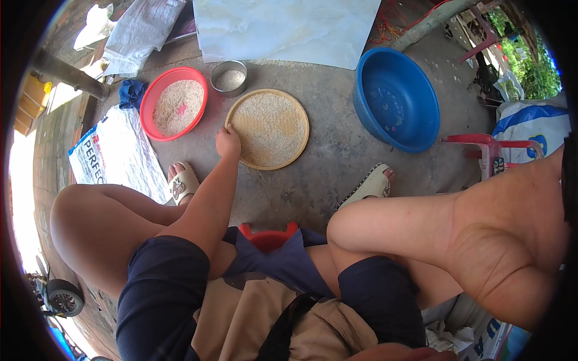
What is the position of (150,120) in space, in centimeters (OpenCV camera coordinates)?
(-49.5, -20.6, 47.5)

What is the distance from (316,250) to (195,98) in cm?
59.2

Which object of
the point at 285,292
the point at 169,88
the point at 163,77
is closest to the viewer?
the point at 285,292

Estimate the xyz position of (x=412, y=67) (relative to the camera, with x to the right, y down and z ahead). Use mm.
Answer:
(475, -446, 527)

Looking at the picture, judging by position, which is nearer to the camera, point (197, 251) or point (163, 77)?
point (197, 251)

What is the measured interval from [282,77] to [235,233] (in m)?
0.53

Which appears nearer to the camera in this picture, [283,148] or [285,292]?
[285,292]

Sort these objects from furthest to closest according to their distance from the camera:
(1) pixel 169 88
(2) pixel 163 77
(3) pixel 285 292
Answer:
(1) pixel 169 88, (2) pixel 163 77, (3) pixel 285 292

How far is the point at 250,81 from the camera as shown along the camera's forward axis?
0.58 metres

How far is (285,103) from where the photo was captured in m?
0.59

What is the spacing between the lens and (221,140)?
1.618 ft

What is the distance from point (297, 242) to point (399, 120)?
63.9 centimetres

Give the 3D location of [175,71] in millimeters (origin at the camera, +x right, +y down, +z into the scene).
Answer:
(-400, -367, 454)

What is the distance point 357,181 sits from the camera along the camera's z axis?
0.65 metres

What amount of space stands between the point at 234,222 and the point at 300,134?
0.36 metres

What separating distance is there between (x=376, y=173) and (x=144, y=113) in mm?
823

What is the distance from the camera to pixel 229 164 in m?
0.42

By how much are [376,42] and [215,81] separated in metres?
0.73

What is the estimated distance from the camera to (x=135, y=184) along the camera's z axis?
48.5 cm

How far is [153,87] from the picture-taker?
0.44m

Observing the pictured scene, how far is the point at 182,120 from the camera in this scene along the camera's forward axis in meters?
0.53

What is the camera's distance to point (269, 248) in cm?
44.9
